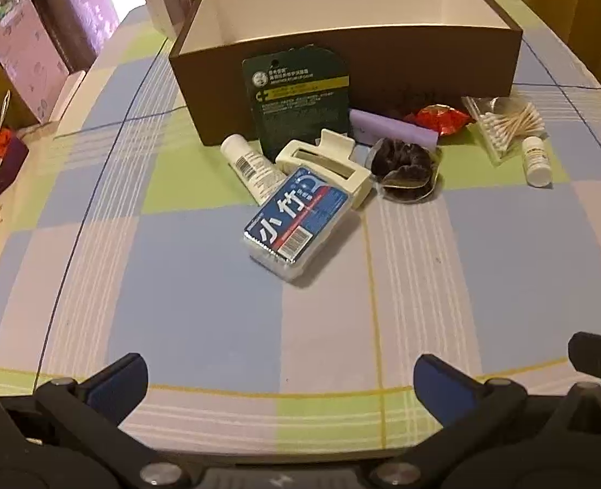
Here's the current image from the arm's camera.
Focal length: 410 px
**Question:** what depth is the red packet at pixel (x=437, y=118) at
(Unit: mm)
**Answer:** 371 mm

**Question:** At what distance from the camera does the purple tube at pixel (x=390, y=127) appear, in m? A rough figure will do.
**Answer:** 0.37 m

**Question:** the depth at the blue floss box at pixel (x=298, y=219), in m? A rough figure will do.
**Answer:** 0.31 m

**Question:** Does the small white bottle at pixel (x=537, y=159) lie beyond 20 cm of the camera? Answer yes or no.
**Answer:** Yes

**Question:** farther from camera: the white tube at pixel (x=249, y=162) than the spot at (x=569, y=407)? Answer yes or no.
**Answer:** Yes

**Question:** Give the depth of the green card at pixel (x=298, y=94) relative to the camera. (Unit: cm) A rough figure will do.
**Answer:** 35 cm

